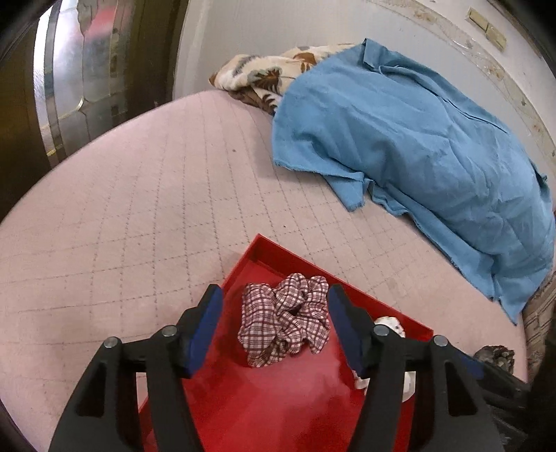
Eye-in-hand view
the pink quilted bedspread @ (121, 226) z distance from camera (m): 0.19
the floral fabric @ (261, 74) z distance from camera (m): 0.38
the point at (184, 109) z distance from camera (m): 0.39
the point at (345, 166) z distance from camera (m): 0.37
